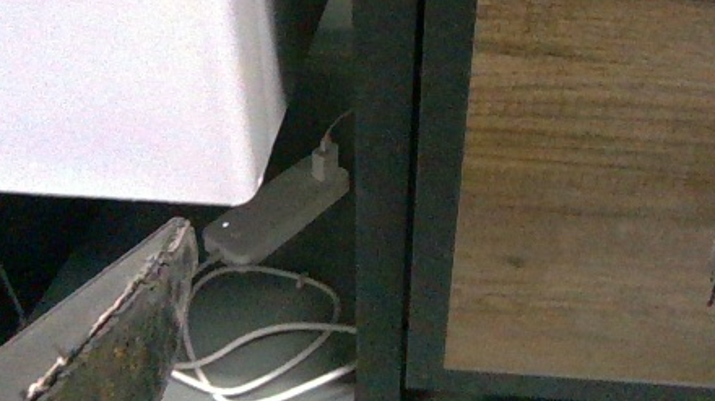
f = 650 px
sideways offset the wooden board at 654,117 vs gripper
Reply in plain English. Something like 14.8 cm to the right.
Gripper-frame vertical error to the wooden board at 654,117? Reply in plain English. The up/down move of the end effector in its own frame that lines it up with the wooden board at 654,117 is 12.9 cm down.
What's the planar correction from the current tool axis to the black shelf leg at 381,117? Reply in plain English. Go 1.6 cm to the left and 13.2 cm down.
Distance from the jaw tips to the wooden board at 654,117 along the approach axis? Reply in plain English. 25.8 cm forward.
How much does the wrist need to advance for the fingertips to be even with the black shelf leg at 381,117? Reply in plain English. 26.3 cm in the pointing direction.
